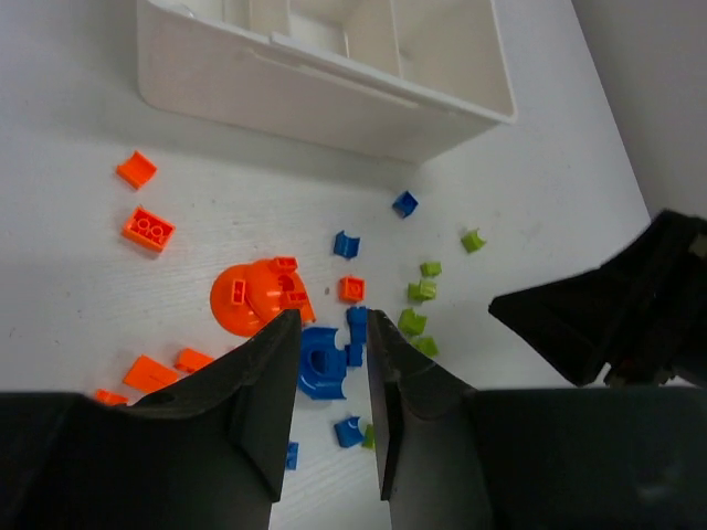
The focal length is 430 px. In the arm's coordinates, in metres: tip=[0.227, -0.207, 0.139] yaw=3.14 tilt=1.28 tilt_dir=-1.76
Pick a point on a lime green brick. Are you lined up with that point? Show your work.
Lime green brick: at (472, 242)
Going straight down, the gripper lands at: (230, 363)
Gap right in the picture ~ 0.207 m
Gap up in the picture ~ 0.120 m
Picture right, in the arm's axes = (cos(yaw), sin(yaw)) = (cos(3.14), sin(3.14)) = (-1.000, 0.002)
Picture up, in the arm's axes = (-sin(yaw), cos(yaw)) = (-0.002, -1.000)
Move = gap right * picture right + gap up * picture up = 0.207 * (-1.000, 0.002) + 0.120 * (-0.002, -1.000) = (-0.207, -0.120) m
Target = tip + move = (0.227, -0.207) + (-0.207, -0.120) = (0.020, -0.327) m
Length of the move = sqrt((-0.207)**2 + (-0.120)**2) = 0.239 m
Lined up (within 0.02 m)? 0.239 >= 0.02, so no
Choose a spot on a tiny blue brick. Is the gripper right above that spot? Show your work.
Tiny blue brick: at (405, 203)
Going straight down, the gripper lands at: (230, 363)
Gap right in the picture ~ 0.131 m
Gap up in the picture ~ 0.138 m
Picture right, in the arm's axes = (cos(yaw), sin(yaw)) = (cos(3.14), sin(3.14)) = (-1.000, 0.002)
Picture up, in the arm's axes = (-sin(yaw), cos(yaw)) = (-0.002, -1.000)
Move = gap right * picture right + gap up * picture up = 0.131 * (-1.000, 0.002) + 0.138 * (-0.002, -1.000) = (-0.131, -0.138) m
Target = tip + move = (0.227, -0.207) + (-0.131, -0.138) = (0.096, -0.345) m
Length of the move = sqrt((-0.131)**2 + (-0.138)**2) = 0.190 m
Lined up (within 0.02 m)? 0.190 >= 0.02, so no
